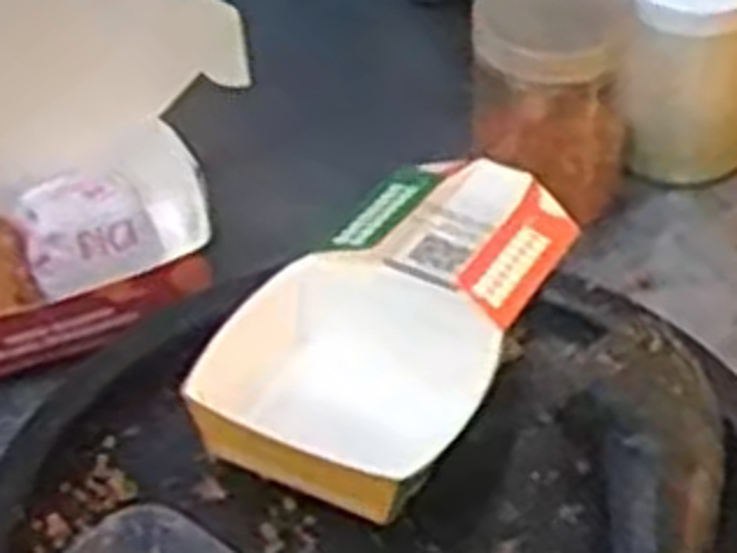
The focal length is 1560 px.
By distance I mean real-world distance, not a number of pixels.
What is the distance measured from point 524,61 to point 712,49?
105 millimetres

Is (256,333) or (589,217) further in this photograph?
(589,217)

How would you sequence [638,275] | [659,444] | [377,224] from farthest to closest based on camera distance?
[638,275] → [377,224] → [659,444]

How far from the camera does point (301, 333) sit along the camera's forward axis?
0.71 m

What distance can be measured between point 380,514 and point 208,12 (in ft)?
0.96

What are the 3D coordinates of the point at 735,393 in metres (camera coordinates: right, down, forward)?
(0.162, 0.052, 0.680)

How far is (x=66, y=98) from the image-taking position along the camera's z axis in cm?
81.6

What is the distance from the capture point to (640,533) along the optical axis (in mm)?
660

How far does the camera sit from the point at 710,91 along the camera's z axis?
2.854ft

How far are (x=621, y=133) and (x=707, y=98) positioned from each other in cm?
5.2

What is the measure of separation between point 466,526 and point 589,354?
9.5cm

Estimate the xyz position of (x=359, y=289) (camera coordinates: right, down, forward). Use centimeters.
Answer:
(-0.4, 0.6, 72.3)

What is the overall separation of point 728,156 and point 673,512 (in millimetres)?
307

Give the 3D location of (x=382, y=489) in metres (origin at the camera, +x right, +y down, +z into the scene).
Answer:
(0.006, 0.092, 0.669)

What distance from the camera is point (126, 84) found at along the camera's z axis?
0.82 metres

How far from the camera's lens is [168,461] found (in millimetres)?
709

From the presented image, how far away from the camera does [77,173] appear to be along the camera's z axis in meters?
0.84

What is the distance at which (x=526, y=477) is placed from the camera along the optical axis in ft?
2.27

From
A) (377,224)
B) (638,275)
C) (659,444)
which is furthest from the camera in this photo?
(638,275)

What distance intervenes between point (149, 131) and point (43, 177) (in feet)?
0.23

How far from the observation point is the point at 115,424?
70.9cm

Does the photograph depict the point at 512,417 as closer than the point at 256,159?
Yes

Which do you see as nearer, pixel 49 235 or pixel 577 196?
pixel 49 235
